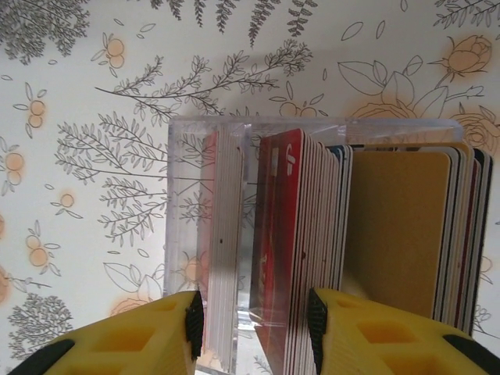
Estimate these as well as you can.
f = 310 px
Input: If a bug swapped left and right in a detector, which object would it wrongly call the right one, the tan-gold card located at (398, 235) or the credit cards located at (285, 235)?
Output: the credit cards
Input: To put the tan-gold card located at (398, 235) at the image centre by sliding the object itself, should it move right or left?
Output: left
